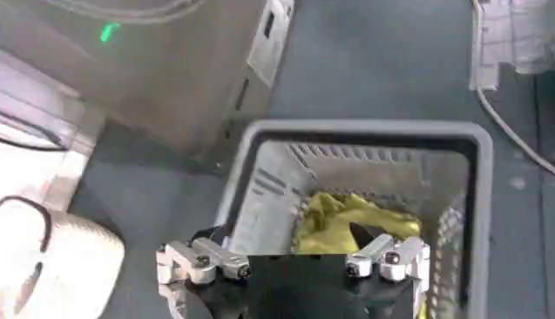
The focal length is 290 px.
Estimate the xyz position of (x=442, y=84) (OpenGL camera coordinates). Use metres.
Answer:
(0.318, 0.145, -0.553)

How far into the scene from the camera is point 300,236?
19.02 inches

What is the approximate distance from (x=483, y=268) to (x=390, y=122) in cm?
17.3

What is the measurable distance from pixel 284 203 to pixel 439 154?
0.838 ft

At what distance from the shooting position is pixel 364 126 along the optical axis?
350mm

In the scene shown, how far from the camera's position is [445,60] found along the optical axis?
0.568 metres

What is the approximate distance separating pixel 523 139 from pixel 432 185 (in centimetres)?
20.8

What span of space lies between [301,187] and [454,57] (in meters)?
0.396

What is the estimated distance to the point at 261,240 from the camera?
45.0cm

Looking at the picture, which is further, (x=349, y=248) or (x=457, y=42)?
(x=457, y=42)

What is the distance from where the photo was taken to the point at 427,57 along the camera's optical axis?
58.8 cm

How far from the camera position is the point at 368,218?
17.81 inches

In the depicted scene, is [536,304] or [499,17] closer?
[536,304]

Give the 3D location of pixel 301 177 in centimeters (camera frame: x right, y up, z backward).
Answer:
(4.2, -3.2, -51.2)

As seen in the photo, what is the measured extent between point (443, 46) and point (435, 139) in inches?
14.93

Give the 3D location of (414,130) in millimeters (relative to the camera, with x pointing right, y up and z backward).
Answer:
(153, 33, -320)

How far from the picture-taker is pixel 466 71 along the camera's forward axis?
0.541 m

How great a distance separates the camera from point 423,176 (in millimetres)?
381

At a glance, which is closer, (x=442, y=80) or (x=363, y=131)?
(x=363, y=131)

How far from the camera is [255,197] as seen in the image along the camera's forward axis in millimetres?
428

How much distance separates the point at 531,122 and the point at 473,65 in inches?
5.76
